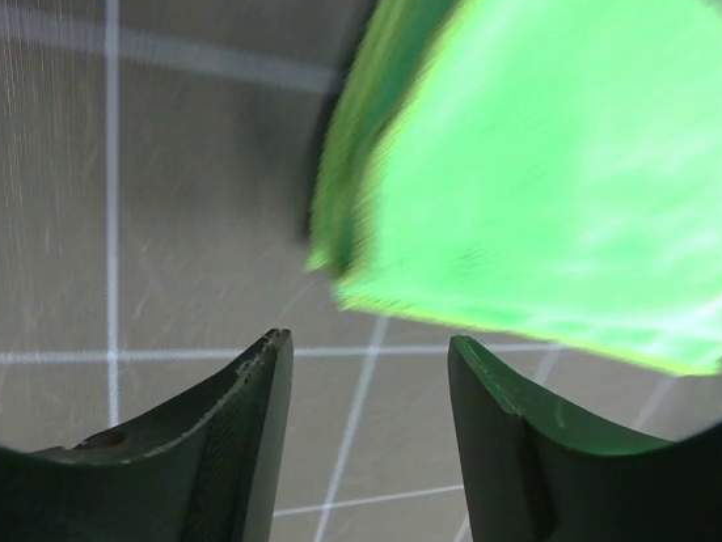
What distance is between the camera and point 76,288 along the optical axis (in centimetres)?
17.5

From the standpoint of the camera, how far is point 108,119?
15.2 centimetres

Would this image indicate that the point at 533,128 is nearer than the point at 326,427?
Yes

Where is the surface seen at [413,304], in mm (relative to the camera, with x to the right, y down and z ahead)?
(20, 13, 197)

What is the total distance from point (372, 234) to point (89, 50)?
9.3 centimetres

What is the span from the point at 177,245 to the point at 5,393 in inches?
3.30

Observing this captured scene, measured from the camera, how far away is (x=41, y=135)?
0.15 meters

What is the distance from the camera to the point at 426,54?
14.3 centimetres

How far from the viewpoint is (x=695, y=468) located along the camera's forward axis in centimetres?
4.1

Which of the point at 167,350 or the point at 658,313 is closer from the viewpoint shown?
the point at 167,350

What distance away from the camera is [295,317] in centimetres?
20.7

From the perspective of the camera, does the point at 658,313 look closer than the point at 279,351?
No

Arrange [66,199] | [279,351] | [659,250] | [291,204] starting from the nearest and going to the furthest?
[279,351]
[66,199]
[291,204]
[659,250]

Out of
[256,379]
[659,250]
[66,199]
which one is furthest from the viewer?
[659,250]

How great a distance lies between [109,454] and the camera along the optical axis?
0.07 meters

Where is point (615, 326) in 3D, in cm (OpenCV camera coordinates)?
(11.8, 2.6, 23.2)

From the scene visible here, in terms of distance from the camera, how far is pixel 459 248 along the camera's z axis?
0.618 feet

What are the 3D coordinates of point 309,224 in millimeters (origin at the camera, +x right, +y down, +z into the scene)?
(-18, -17, 188)

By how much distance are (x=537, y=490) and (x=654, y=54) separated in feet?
0.55

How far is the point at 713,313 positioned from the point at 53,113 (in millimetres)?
300

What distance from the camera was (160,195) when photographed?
0.17 metres

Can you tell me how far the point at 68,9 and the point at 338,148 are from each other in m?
0.08

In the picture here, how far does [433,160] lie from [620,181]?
0.08m
